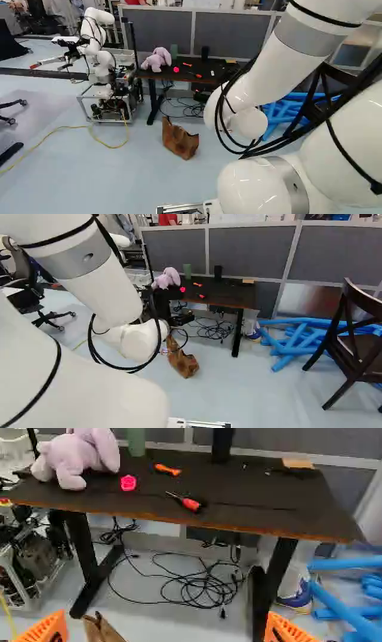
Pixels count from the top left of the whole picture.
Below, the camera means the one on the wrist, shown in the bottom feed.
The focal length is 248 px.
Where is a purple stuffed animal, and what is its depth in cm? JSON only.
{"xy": [76, 454], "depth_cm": 78.3}
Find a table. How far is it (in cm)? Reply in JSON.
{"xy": [261, 505], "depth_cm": 75.4}
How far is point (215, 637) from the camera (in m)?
1.13
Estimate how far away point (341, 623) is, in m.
1.19
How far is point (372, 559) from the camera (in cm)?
124.2
